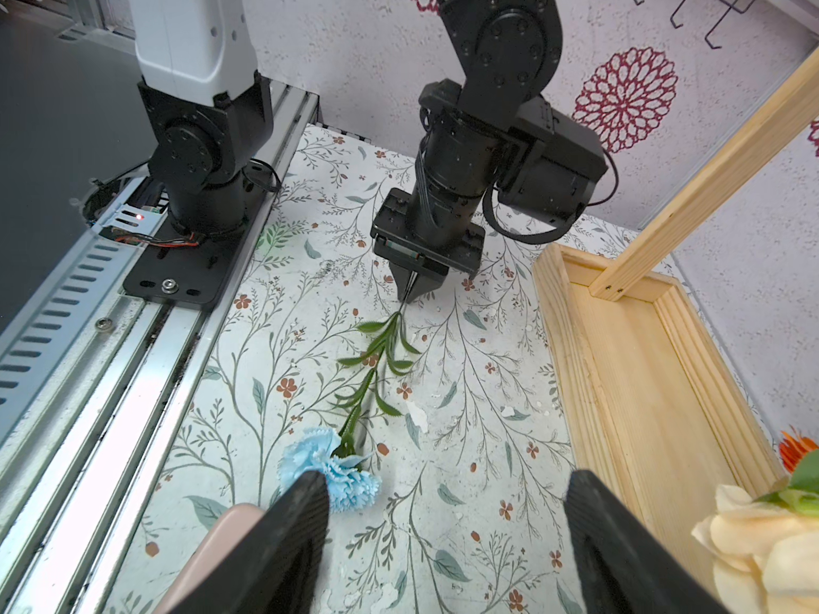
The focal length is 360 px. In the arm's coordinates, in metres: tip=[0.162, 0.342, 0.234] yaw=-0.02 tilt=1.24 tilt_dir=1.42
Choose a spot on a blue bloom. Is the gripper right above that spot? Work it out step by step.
Blue bloom: at (353, 487)
Where the gripper would land: (336, 584)
Offset right in the image ≈ -0.004 m
Offset up in the image ≈ 0.046 m
Image right, in the arm's axes = (cos(yaw), sin(yaw)) = (cos(-0.02), sin(-0.02)) = (1.000, -0.020)
Image up, in the arm's axes = (-sin(yaw), cos(yaw)) = (0.020, 1.000)
Move = offset right × image right + offset up × image up = -0.004 × (1.000, -0.020) + 0.046 × (0.020, 1.000) = (-0.003, 0.046) m
Goal = tip + move = (0.162, 0.342) + (-0.003, 0.046) = (0.159, 0.388) m
Distance to move = √((-0.003)² + 0.046²) = 0.046 m
Lined up (within 0.02 m)? 0.046 ≥ 0.02, so no
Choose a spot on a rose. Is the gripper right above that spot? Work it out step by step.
Rose: at (795, 564)
Where the gripper would land: (336, 584)
Offset right in the image ≈ 0.180 m
Offset up in the image ≈ -0.002 m
Image right, in the arm's axes = (cos(yaw), sin(yaw)) = (cos(-0.02), sin(-0.02)) = (1.000, -0.020)
Image up, in the arm's axes = (-sin(yaw), cos(yaw)) = (0.020, 1.000)
Move = offset right × image right + offset up × image up = 0.180 × (1.000, -0.020) + (-0.002) × (0.020, 1.000) = (0.180, -0.006) m
Goal = tip + move = (0.162, 0.342) + (0.180, -0.006) = (0.342, 0.336) m
Distance to move = √(0.180² + (-0.006)²) = 0.180 m
Lined up (within 0.02 m)? 0.180 ≥ 0.02, so no
